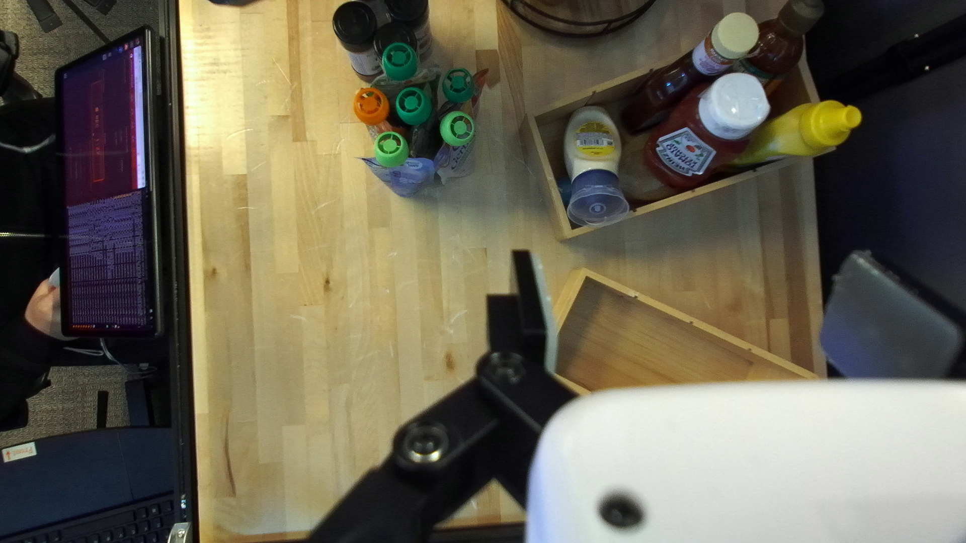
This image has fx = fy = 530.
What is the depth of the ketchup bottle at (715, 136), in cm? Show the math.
Actual size ≈ 7.2 cm
Edges: (680, 102), (736, 156)
Size in pixels = √((736 − 680)² + (156 − 102)²) = 78 px
Distance = focal length × actual size / size in pixels = 530 × 7.2 / 78 = 48.9 cm
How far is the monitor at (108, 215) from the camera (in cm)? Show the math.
Actual size ≈ 35.7 cm
Edges: (104, 46), (111, 336)
Size in pixels = √((111 − 104)² + (336 − 46)²) = 290 px
Distance = focal length × actual size / size in pixels = 530 × 35.7 / 290 = 65.2 cm
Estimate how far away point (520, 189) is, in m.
0.641
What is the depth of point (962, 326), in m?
0.112
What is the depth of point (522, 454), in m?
0.106
